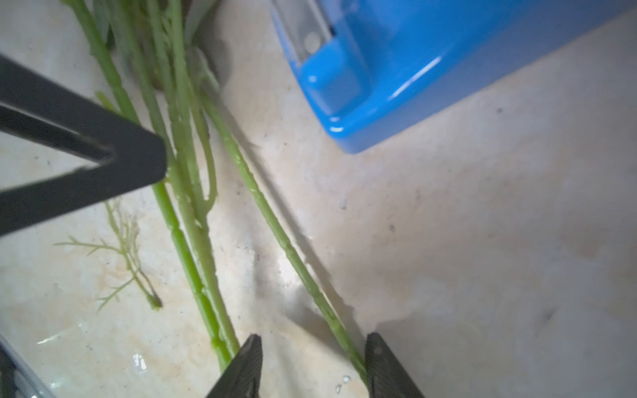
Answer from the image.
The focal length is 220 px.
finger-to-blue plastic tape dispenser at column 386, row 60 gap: 9.4 centimeters
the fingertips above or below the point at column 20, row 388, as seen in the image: above
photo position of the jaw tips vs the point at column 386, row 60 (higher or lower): lower
